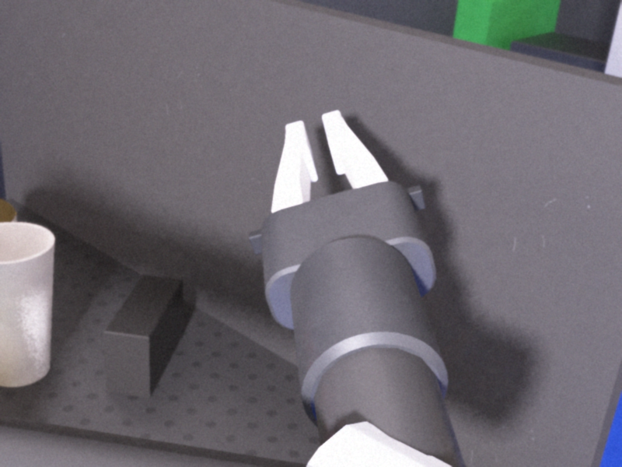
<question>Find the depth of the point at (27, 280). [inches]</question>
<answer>The point at (27, 280) sits about 23.3 in away.</answer>
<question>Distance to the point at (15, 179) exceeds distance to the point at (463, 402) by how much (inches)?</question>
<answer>13.8 in, approximately.</answer>
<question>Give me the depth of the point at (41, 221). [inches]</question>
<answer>About 35.3 in.</answer>
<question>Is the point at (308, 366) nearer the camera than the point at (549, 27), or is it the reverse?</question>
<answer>the point at (308, 366)</answer>
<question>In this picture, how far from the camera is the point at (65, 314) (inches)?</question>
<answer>28.7 in.</answer>
